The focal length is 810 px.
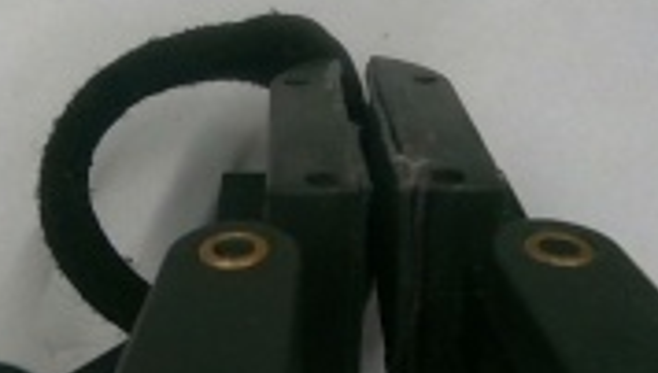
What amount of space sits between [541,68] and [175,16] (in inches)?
2.31

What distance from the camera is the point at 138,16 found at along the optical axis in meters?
0.130

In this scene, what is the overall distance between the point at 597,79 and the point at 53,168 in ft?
0.264

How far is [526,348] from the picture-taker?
7.0 cm

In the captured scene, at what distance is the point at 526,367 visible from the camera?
0.070 m

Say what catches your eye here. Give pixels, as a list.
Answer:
- small black ring (116,116)

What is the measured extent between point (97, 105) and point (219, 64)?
0.054 ft

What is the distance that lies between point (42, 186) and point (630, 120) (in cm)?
8.4

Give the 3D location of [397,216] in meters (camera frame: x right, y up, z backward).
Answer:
(0.007, -0.003, -0.085)

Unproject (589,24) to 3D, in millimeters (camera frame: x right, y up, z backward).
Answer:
(41, 26, -128)

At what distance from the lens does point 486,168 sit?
86 mm

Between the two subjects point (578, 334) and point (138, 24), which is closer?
point (578, 334)

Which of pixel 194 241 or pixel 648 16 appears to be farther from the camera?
pixel 648 16

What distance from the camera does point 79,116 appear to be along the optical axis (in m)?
0.094

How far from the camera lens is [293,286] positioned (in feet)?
0.239

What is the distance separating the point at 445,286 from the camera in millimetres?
85

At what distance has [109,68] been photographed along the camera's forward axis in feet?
0.316
